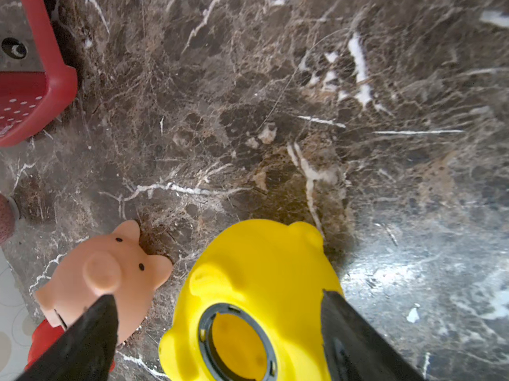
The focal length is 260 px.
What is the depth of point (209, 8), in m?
0.200
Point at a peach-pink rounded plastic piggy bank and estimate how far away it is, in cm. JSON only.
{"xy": [106, 265], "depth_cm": 25.3}
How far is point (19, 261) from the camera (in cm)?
61.7
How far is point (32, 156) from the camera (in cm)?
43.6
